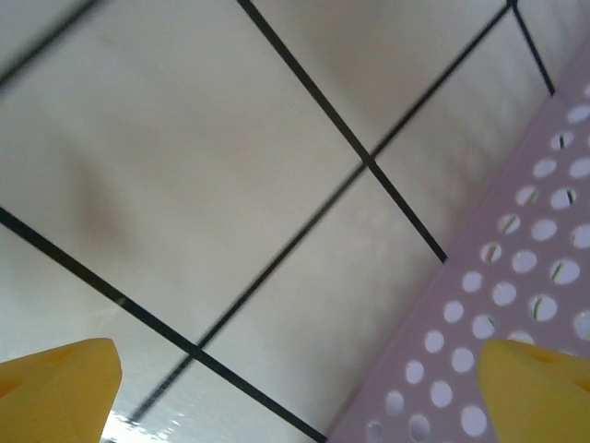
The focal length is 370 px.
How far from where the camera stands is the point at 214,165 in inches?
4.97

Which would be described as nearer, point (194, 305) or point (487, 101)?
point (194, 305)

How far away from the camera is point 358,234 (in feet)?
0.500

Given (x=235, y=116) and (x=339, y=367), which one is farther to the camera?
(x=339, y=367)

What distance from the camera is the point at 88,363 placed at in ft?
0.271

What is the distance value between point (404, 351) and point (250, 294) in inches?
3.27

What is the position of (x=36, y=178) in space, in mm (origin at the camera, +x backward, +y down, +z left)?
(-108, -13, 77)

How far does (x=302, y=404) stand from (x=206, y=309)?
6.4cm

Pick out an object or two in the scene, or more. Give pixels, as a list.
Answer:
- lilac basket (516, 305)

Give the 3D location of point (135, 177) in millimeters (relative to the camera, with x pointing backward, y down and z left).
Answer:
(-118, -15, 51)

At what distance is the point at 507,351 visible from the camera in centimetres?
8.3

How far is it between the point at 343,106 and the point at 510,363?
0.100 m

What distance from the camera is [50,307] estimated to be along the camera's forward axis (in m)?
0.115

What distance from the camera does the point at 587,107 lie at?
0.183 metres

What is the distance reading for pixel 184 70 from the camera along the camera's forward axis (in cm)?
11.7

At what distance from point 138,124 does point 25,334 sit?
0.075 m

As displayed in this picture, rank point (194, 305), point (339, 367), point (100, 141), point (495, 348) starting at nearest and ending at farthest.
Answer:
point (495, 348) → point (100, 141) → point (194, 305) → point (339, 367)

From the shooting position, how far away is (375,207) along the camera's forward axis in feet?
0.500
